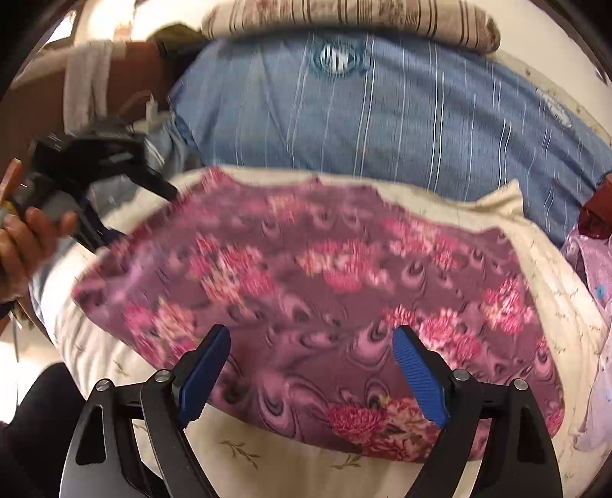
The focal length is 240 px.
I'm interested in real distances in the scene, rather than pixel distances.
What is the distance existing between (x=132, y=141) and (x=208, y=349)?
0.211 m

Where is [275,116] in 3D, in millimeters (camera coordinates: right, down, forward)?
(-80, -330, 467)

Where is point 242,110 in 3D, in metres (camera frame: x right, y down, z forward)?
(-0.167, -0.370, 0.482)

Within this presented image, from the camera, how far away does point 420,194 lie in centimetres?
40.5

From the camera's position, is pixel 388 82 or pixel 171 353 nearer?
pixel 171 353

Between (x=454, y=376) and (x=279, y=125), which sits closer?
(x=454, y=376)

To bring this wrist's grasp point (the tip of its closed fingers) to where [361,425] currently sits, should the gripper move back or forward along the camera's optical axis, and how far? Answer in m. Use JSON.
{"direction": "back", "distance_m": 0.026}

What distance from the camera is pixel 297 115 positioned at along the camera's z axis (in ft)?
1.491

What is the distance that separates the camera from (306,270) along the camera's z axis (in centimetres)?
18.4

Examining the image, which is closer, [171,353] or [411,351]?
[411,351]

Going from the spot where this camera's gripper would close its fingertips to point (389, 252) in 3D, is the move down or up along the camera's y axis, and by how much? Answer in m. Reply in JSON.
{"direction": "up", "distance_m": 0.043}

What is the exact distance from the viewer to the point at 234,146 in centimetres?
50.7

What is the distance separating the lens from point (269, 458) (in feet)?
0.317

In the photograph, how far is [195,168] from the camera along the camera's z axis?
50.8 cm

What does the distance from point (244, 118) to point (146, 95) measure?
0.414 m

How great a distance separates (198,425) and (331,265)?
15.3 cm

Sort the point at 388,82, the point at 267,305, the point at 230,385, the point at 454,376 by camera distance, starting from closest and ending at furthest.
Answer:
the point at 454,376 → the point at 230,385 → the point at 267,305 → the point at 388,82

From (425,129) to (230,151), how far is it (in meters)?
0.448

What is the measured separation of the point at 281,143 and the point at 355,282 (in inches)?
16.51

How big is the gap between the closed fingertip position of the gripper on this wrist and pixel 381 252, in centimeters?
10.0

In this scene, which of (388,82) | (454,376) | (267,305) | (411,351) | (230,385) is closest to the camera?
(454,376)

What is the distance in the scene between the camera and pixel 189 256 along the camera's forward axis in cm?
18.3

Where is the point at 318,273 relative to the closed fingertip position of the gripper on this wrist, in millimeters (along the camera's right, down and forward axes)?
(5, -26, 53)

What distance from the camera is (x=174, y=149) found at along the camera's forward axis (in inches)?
19.03

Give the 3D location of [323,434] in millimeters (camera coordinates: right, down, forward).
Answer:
(7, 95, 103)

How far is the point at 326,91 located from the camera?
42.5cm

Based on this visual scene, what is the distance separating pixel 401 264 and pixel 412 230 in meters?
0.048
